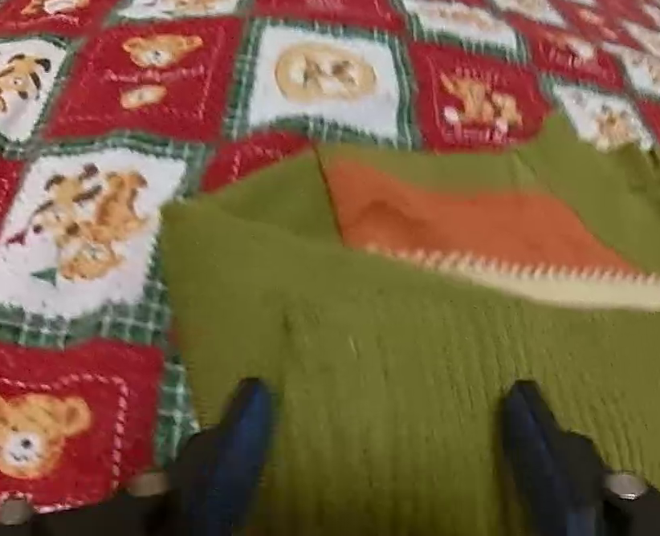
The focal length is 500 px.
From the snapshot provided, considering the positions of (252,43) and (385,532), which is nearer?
(385,532)

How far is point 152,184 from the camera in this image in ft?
0.571

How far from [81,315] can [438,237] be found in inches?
4.70

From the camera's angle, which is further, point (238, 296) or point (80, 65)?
point (80, 65)

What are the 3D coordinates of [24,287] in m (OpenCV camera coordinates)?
(-0.102, 0.006, 0.142)

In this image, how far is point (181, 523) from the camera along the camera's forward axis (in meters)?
0.069

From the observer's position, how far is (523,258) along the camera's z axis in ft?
0.557

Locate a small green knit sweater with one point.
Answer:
(529, 360)

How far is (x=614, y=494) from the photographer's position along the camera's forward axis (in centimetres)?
6.8

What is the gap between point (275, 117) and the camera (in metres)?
0.204

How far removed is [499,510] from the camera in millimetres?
100

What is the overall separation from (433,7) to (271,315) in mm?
271

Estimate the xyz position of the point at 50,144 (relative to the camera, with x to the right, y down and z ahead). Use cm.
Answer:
(-12.0, -5.2, 18.2)

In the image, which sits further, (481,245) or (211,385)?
(481,245)

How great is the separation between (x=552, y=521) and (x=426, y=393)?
0.049 m

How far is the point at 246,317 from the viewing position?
13.2 centimetres

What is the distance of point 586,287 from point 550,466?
11.2 centimetres

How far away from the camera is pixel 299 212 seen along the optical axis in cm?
16.3
